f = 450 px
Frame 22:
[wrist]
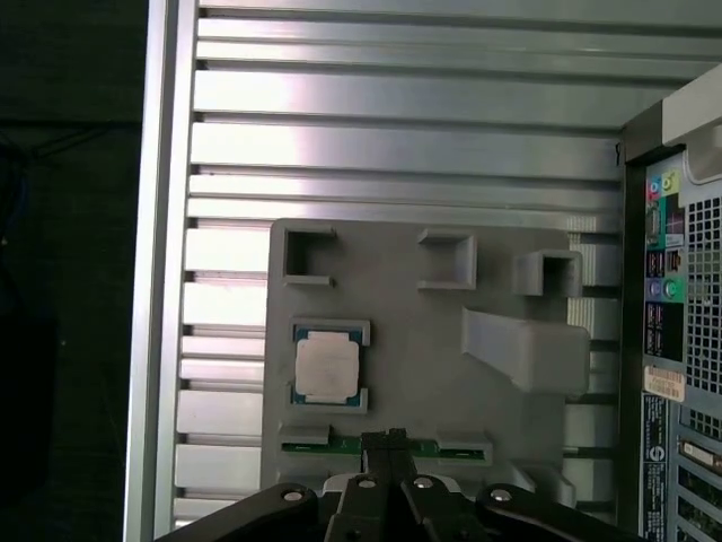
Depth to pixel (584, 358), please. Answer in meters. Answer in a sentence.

In this image, the depth of pixel (584, 358) is roughly 0.184 meters.

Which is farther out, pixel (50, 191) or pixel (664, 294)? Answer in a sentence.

Of pixel (50, 191) and pixel (664, 294), the one sitting further away is pixel (50, 191).

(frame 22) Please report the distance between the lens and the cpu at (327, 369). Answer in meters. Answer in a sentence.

The cpu at (327, 369) is at a depth of 0.308 meters.

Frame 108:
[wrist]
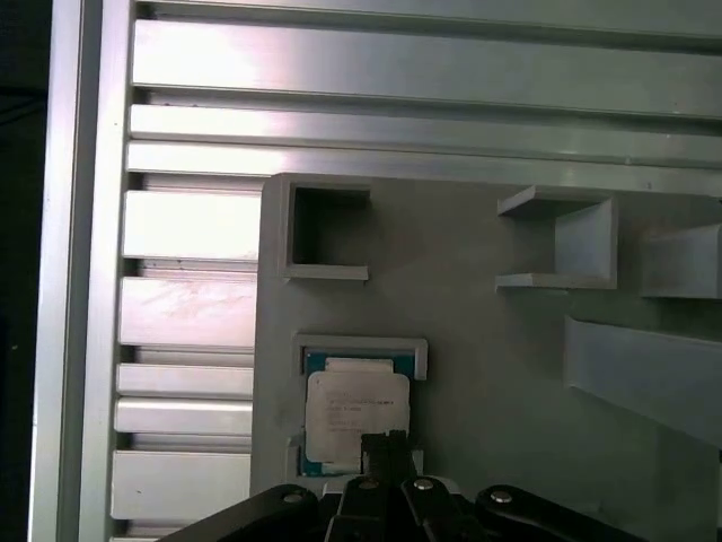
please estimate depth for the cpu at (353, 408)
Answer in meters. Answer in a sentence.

The scene depth at the cpu at (353, 408) is 0.187 meters.

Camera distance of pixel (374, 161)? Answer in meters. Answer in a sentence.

Relative to the camera, pixel (374, 161) sits at a depth of 0.210 meters.

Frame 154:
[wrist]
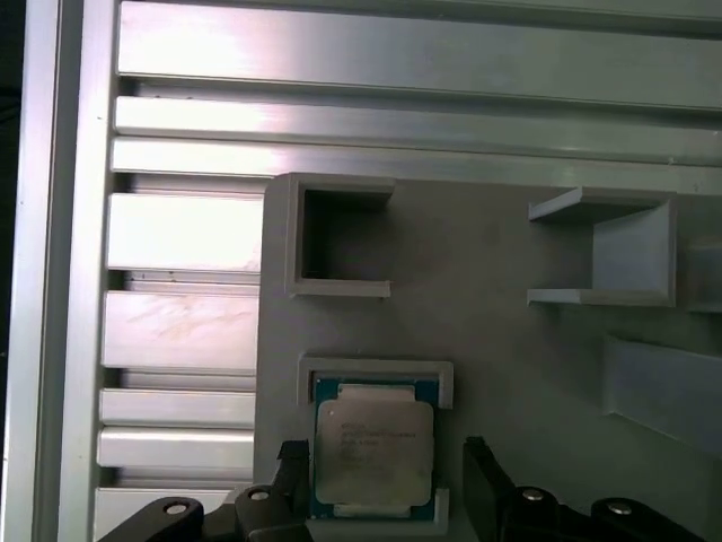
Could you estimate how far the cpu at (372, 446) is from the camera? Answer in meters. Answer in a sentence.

The cpu at (372, 446) is at a depth of 0.163 meters.

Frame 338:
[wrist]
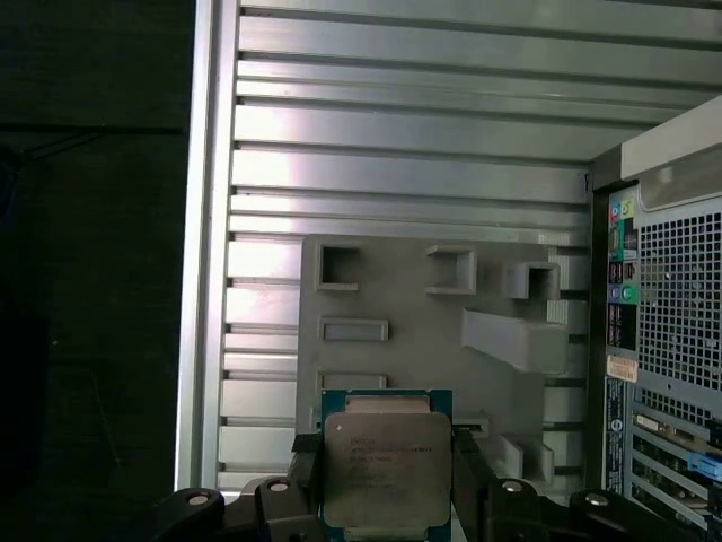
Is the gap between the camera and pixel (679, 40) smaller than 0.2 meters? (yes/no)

No.

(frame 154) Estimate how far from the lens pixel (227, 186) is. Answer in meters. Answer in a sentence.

Pixel (227, 186) lies at roughly 0.186 meters from the camera.

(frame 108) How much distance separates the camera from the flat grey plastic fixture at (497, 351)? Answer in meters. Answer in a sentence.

Along the camera's viewing axis, the flat grey plastic fixture at (497, 351) is 0.204 meters out.

